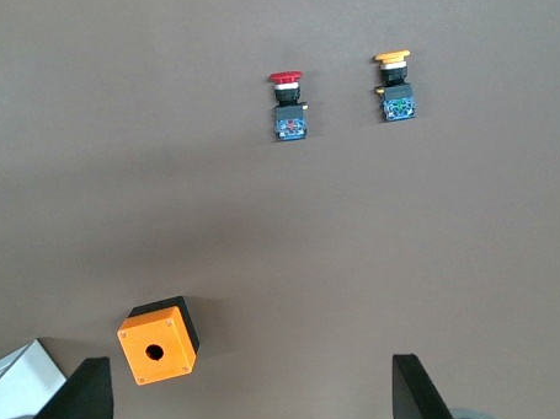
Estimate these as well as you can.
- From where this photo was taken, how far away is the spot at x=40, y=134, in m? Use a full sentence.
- The depth of the spot at x=40, y=134 is 0.580 m.
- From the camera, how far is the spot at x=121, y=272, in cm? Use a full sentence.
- The depth of the spot at x=121, y=272 is 62.5 cm.
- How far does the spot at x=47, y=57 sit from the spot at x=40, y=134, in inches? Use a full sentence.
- A string stretched from the spot at x=40, y=134 to the spot at x=47, y=57 would measure 3.7 in.
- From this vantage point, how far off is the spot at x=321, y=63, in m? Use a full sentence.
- The spot at x=321, y=63 has a depth from the camera of 0.552 m.
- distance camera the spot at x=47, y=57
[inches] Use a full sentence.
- The estimated depth of the spot at x=47, y=57 from the camera is 21.9 in.
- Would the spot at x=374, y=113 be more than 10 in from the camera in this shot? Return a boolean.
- true
